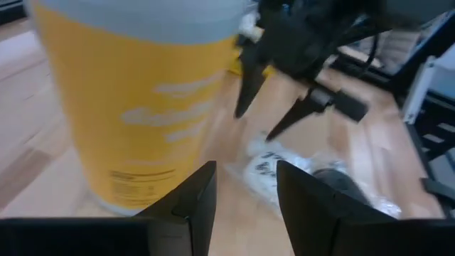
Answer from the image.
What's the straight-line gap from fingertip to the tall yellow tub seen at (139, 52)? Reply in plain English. About 7.1cm.
